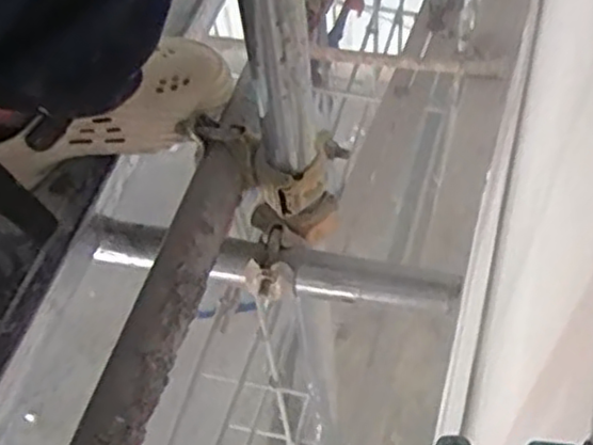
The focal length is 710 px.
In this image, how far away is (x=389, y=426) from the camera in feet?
6.237

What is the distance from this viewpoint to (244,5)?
511 mm

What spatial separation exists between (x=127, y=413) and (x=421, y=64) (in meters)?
2.317

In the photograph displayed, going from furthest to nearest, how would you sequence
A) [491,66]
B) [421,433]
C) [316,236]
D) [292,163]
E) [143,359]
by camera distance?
[491,66], [421,433], [316,236], [292,163], [143,359]

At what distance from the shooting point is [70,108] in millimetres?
617

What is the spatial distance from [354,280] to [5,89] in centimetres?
32.8

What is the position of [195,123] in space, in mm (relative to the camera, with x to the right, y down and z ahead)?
(-90, -89, 672)

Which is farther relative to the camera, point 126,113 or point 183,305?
point 126,113

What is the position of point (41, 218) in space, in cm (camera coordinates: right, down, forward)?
(-18.2, -0.2, 53.3)

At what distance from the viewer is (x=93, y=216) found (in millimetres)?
697

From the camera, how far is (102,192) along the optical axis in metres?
0.686

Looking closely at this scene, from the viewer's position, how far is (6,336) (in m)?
0.595

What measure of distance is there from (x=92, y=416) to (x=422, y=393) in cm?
162.5

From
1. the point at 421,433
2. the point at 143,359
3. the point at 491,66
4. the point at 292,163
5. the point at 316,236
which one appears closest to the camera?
the point at 143,359

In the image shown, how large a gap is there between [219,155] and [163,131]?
0.194 feet

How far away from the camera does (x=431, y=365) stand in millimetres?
2083

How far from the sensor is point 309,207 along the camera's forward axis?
2.251 feet

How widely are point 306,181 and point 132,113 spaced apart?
6.45 inches

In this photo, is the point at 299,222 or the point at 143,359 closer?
the point at 143,359

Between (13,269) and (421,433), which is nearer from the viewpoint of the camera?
(13,269)

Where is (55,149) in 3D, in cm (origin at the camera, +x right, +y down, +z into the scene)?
(-20.4, -6.0, 64.1)

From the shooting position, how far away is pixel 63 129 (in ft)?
2.106

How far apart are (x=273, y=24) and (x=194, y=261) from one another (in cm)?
20.8
